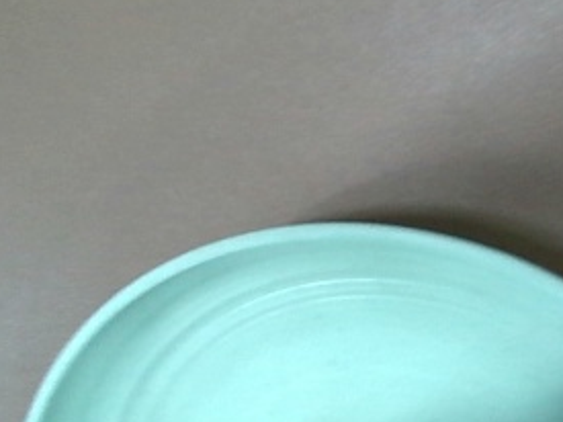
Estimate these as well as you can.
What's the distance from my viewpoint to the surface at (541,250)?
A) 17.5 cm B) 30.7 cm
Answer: A
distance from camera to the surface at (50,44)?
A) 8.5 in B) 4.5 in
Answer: A
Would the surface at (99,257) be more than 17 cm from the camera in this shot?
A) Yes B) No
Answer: A
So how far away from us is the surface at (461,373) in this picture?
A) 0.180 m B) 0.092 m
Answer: A
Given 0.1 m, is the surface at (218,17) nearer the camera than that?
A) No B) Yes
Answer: A
